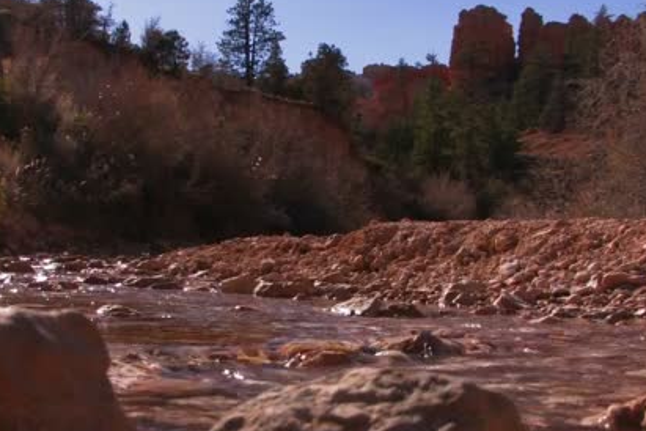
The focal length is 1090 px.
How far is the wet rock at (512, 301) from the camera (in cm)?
857.8
